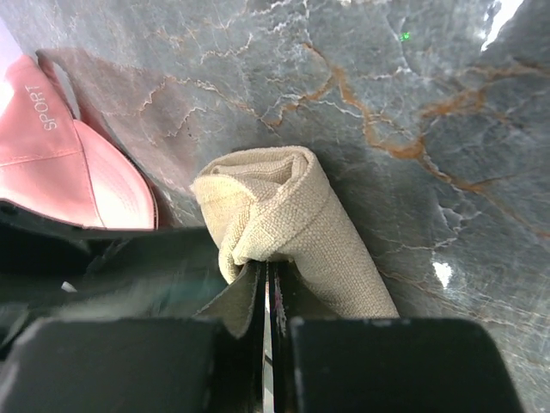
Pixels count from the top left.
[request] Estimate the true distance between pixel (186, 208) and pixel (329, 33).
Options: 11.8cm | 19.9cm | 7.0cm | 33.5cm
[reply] 19.9cm
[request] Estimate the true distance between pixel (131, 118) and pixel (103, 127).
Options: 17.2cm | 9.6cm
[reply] 9.6cm
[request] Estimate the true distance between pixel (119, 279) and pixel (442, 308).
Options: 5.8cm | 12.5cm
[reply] 12.5cm
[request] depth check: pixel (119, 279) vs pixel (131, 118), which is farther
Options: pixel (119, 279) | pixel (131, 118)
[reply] pixel (131, 118)
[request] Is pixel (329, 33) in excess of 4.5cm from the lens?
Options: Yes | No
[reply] Yes
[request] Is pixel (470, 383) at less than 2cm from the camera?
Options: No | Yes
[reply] No
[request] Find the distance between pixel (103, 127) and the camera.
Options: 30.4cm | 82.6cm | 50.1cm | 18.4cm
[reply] 30.4cm
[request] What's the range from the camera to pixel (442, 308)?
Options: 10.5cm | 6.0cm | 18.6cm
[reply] 10.5cm
